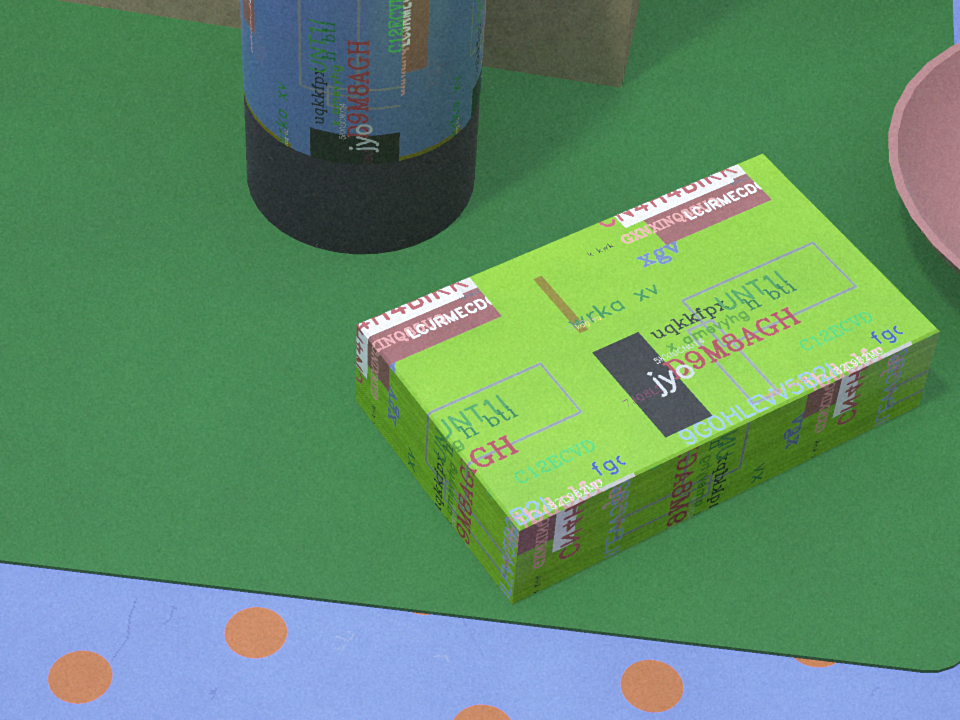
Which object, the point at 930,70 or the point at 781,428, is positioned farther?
the point at 930,70

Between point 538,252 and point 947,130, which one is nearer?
point 538,252

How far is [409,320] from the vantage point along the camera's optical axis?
697 millimetres

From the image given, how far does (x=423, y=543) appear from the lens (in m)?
0.69

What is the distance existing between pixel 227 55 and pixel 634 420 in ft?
0.77

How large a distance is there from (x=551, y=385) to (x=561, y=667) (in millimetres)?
81

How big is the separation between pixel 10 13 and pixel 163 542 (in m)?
0.24

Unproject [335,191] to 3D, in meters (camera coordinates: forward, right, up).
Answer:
(0.744, -0.045, 0.053)

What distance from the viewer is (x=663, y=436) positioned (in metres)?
0.67

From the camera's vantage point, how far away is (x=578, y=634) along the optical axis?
670mm

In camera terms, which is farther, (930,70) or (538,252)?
(930,70)

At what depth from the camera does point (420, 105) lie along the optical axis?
0.72 m

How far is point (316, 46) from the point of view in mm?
702

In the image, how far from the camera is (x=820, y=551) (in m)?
0.69

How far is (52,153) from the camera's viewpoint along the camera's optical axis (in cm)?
78.9

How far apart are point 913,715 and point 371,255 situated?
230 millimetres

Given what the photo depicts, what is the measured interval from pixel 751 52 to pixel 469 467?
0.25 metres

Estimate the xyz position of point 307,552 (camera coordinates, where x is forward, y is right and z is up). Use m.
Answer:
(0.683, -0.050, -0.056)

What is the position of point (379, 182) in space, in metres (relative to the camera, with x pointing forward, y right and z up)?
(0.741, -0.031, 0.056)

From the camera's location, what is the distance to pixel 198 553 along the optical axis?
68.1 centimetres

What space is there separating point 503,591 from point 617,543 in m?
0.04
